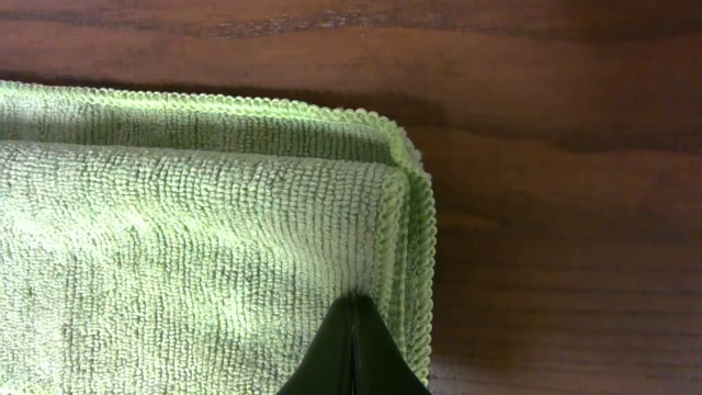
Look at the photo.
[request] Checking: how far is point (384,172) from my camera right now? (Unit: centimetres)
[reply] 8.7 centimetres
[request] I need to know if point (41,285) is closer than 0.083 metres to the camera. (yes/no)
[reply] no
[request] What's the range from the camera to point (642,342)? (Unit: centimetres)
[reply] 8.6 centimetres
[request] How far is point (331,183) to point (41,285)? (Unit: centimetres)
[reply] 10.6 centimetres
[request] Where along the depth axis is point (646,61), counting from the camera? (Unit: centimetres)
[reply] 8.2 centimetres
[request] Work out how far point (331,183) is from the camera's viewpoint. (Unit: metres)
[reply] 0.087 metres
